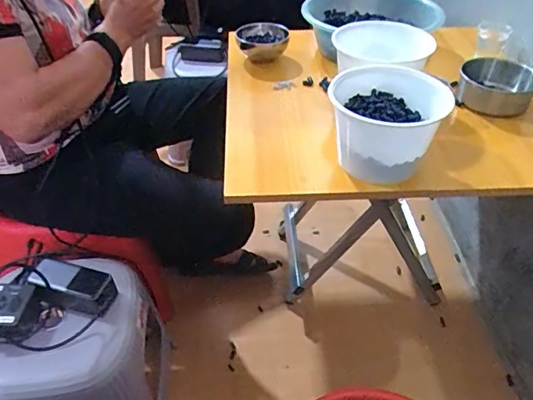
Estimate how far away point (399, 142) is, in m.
0.641
